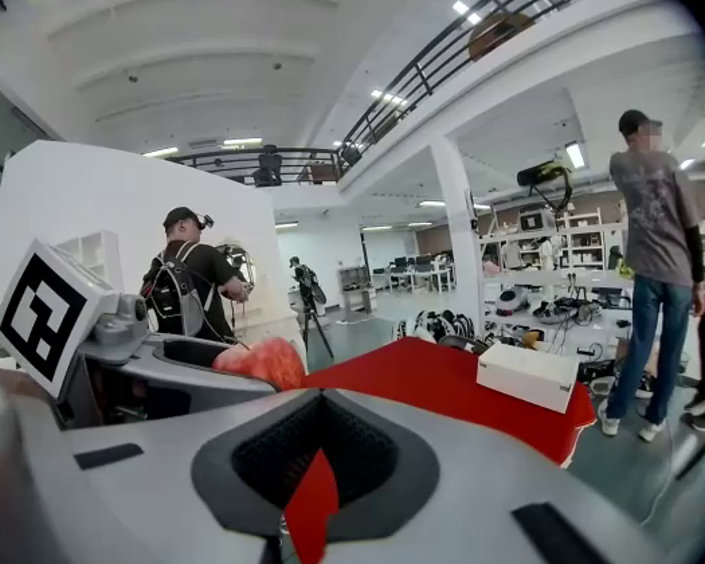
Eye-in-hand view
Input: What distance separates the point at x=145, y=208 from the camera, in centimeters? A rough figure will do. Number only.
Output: 130
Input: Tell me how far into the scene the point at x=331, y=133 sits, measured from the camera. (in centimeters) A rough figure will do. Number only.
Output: 569
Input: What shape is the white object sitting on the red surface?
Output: It is a rectangular box shape.
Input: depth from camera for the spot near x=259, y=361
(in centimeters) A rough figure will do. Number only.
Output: 14
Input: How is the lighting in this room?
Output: Bright indoor lighting
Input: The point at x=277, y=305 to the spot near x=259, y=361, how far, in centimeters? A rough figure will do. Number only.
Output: 205
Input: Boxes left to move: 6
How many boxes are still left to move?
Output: 6 boxes
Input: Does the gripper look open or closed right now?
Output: Can't tell from this view
